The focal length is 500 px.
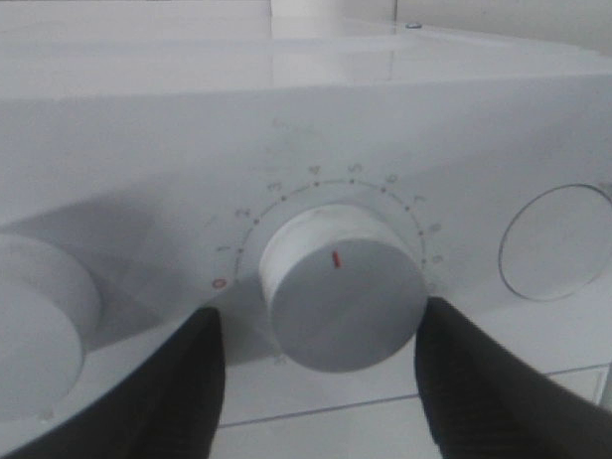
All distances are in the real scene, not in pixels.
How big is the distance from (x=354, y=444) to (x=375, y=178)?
0.266ft

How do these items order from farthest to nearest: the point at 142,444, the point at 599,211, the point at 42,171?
the point at 599,211 > the point at 42,171 > the point at 142,444

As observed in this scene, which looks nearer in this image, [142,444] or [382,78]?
[142,444]

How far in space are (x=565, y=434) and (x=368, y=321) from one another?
4.6 centimetres

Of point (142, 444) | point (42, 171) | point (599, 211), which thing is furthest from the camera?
point (599, 211)

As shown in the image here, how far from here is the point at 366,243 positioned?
0.341 feet

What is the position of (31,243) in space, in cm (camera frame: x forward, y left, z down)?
(9.8, 5.4, 0.3)

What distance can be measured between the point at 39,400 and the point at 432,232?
0.308ft

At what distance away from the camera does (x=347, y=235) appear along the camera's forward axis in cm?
10.4

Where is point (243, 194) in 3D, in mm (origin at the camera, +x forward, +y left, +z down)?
(109, 14, -8)

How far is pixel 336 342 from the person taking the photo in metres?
0.112

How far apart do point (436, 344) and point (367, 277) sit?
0.019 m

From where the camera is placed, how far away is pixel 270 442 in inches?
5.43

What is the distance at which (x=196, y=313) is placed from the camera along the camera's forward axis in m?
0.113

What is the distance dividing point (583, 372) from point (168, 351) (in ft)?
0.415

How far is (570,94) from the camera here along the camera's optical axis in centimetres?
11.6

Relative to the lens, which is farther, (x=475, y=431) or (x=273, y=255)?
(x=273, y=255)

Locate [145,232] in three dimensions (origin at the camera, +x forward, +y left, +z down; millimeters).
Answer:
(108, 35, 1)

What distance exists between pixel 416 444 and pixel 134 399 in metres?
0.103

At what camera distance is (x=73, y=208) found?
0.103 metres

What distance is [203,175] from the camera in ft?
0.346

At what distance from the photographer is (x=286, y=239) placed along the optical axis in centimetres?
10.8
